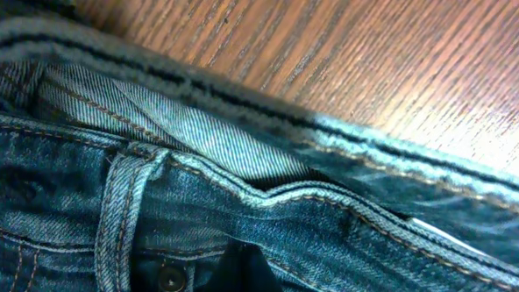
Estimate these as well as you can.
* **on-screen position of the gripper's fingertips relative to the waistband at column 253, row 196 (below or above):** Below.
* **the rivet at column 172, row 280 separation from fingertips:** 2.8 cm.
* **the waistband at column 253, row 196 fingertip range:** 2.2 cm.
